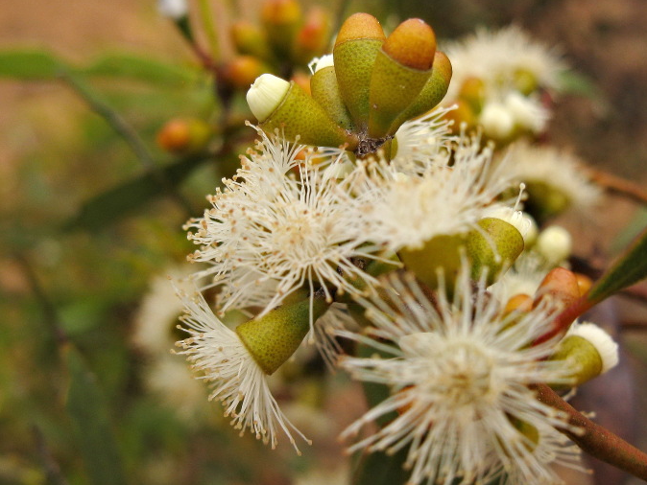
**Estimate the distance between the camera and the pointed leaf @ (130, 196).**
about 150 millimetres

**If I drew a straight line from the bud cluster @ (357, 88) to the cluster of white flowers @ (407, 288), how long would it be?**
about 20 millimetres

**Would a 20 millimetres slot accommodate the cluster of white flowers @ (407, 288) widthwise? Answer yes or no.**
no

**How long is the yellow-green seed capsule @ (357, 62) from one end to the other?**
about 11 millimetres

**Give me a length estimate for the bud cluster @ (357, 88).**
about 19 millimetres

